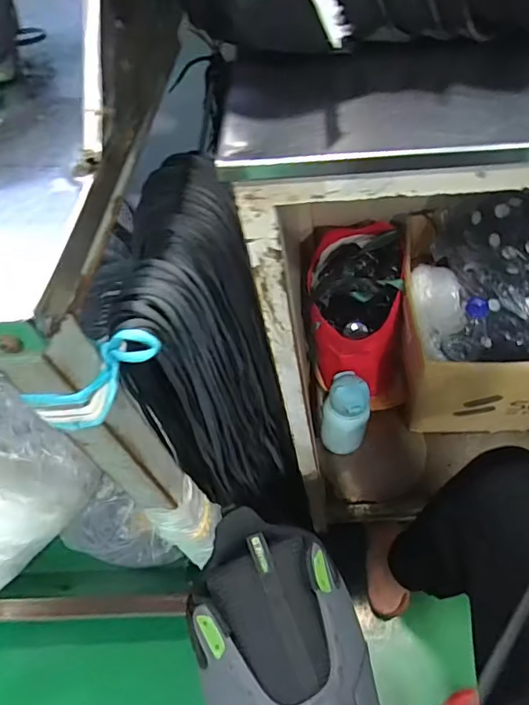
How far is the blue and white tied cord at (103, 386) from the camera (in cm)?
26.4
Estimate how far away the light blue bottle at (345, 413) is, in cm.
88.0
